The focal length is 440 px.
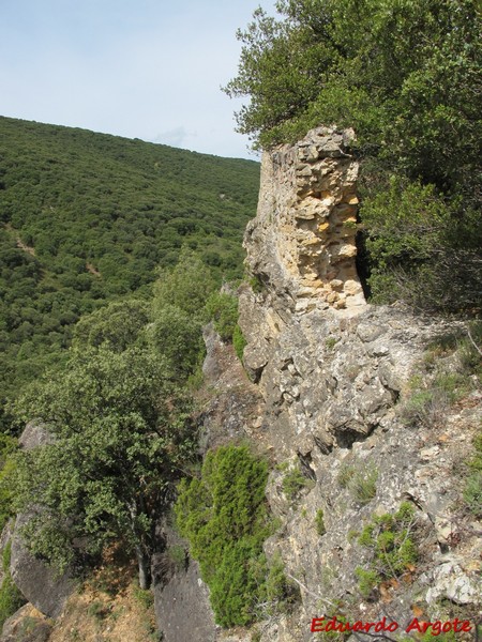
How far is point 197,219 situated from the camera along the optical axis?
2403 inches

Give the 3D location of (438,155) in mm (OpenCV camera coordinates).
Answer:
(3166, -2651, 7086)

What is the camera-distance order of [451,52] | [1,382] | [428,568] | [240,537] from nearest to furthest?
[428,568] < [451,52] < [240,537] < [1,382]

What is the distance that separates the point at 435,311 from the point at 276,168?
18.4 ft

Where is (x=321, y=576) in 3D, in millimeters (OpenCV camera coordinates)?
(1154, 3646, 6312)

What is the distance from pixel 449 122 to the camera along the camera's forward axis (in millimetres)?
6000

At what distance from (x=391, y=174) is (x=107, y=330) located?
22.9 metres

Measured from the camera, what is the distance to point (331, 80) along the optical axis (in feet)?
36.7

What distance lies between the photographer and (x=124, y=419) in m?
13.4

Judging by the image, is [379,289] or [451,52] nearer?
[451,52]

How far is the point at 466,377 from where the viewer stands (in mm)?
5957

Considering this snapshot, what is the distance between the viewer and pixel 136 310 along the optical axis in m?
29.5

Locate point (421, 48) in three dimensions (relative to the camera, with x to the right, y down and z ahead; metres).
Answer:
(2.59, -3.91, 6.34)

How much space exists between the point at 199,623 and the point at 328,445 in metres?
6.47

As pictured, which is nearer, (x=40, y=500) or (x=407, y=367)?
(x=407, y=367)

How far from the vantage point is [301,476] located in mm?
9562

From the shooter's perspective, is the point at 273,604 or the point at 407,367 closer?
the point at 407,367

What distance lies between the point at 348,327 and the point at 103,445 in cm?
808

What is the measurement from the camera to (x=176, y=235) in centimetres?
5469

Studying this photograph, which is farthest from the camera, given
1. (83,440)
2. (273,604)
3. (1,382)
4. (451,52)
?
(1,382)

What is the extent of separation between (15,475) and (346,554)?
39.2ft

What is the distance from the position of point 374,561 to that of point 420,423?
5.92ft

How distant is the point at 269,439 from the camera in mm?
11906
